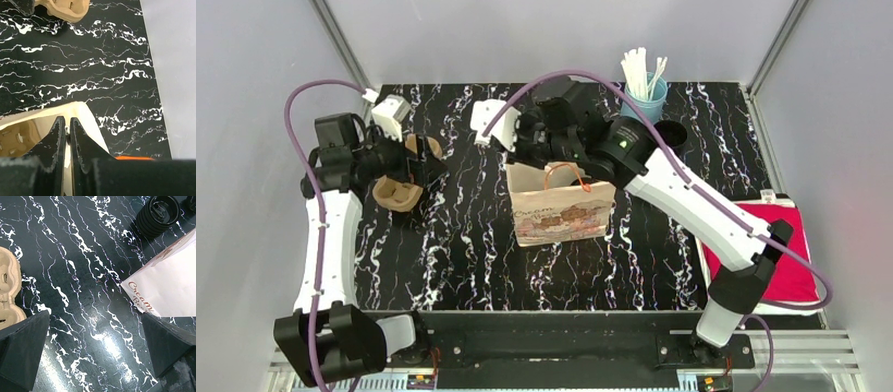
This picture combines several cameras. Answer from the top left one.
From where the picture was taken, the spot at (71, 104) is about 24.7 cm away.
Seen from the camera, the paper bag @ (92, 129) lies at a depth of 25.1 cm.
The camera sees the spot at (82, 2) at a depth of 51.5 cm.
